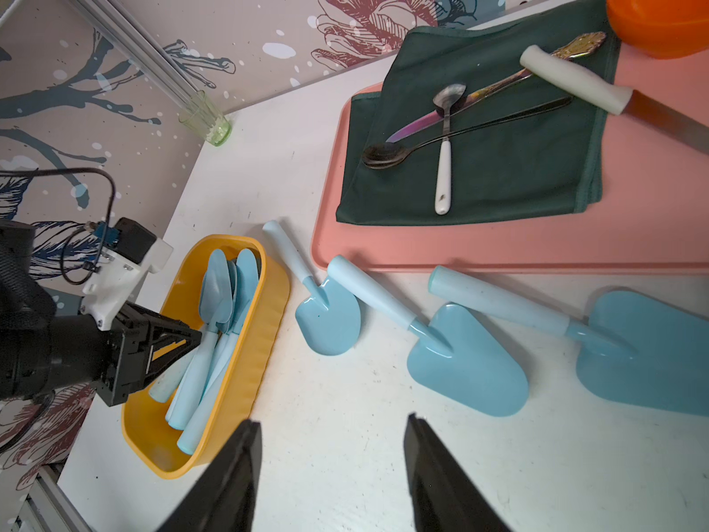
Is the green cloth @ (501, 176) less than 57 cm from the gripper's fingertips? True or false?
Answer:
True
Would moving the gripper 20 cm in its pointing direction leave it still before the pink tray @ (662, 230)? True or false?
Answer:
False
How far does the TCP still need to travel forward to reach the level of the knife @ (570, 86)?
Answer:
26 cm
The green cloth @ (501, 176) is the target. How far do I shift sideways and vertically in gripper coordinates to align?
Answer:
17 cm right, 3 cm up
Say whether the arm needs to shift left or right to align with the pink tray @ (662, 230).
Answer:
Right
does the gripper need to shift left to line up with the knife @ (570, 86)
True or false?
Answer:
False
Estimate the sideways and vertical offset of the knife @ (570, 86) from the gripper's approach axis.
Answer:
22 cm right, 10 cm up
